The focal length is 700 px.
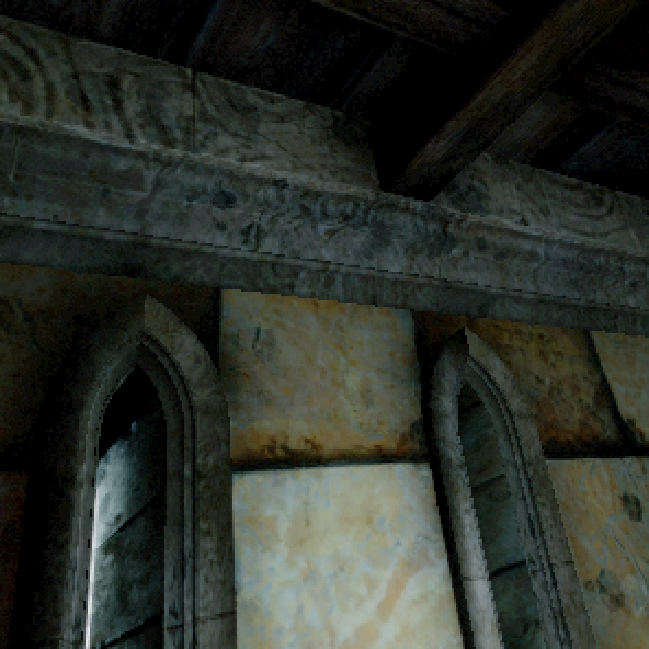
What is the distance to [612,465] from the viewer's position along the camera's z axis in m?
2.29

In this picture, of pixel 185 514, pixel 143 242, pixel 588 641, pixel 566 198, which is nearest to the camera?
pixel 185 514

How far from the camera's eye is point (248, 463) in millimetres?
1741

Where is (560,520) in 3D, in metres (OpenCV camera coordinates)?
(0.67, 0.53, 2.04)

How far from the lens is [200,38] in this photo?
5.97 feet

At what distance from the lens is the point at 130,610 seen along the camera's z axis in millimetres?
1743

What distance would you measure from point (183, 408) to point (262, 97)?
0.90 m

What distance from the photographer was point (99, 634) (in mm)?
1930

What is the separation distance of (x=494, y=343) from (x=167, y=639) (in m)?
1.23

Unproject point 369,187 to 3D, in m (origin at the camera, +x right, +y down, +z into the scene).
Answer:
(0.14, -0.42, 2.05)

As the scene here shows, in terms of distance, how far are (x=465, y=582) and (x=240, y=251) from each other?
1.00 metres

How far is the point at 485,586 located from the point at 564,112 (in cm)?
147

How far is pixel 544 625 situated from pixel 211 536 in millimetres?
934

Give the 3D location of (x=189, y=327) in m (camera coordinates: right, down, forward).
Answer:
(-0.32, -0.01, 1.81)

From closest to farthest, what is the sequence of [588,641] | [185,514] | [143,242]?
[185,514]
[143,242]
[588,641]

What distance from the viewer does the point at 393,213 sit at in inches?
83.6

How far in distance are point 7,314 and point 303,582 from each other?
2.82 feet

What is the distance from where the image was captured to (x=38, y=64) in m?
1.70

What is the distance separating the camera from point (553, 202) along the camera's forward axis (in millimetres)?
2476

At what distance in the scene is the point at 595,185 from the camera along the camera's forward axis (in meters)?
2.67

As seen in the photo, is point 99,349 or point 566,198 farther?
point 566,198

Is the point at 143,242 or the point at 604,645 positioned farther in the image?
the point at 604,645

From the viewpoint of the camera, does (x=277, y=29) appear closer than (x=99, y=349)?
No
